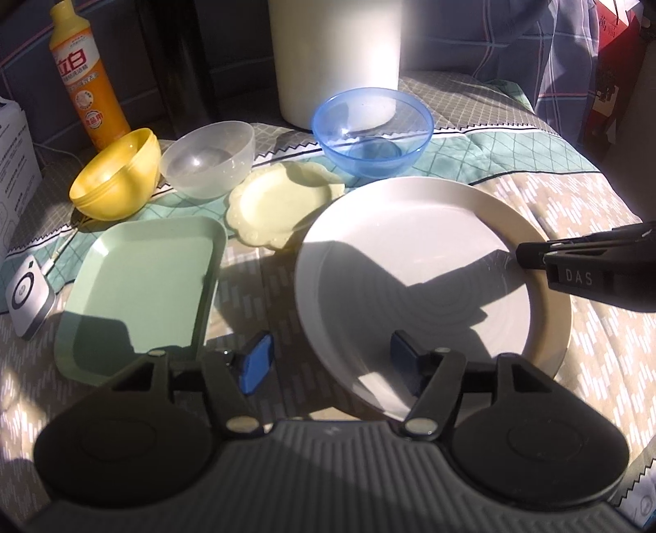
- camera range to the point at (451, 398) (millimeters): 69
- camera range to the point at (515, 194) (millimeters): 242
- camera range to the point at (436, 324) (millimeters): 179
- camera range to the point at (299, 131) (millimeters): 316
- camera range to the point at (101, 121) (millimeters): 258
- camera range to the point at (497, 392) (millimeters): 68
